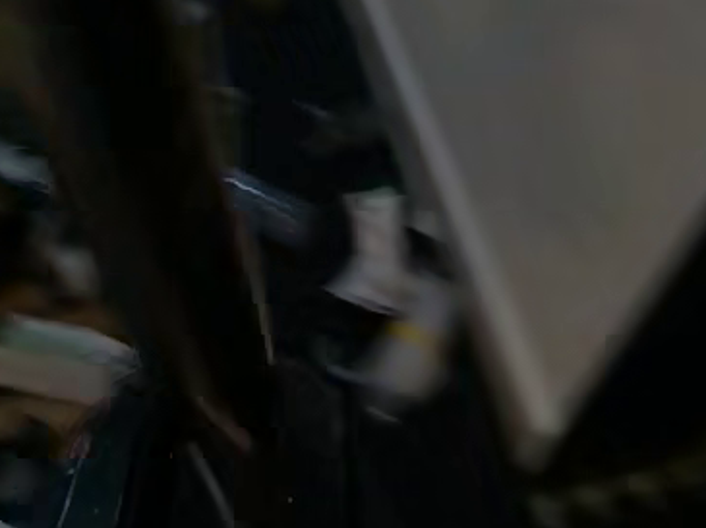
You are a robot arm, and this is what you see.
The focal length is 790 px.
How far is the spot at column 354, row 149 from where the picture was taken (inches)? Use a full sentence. The spot at column 354, row 149 is at a depth of 39.5 in.
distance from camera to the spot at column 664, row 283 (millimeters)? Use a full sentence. The distance from the camera to the spot at column 664, row 283 is 498 mm.
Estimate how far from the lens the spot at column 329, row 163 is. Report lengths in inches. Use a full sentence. The distance from the camera to the spot at column 329, row 163 is 39.1 in.
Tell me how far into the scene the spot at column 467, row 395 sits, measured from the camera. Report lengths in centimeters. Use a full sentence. The estimated depth of the spot at column 467, row 395 from the camera is 81.4 cm.
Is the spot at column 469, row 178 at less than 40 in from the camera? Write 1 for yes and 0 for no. 1
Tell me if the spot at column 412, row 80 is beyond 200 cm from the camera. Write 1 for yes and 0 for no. 0
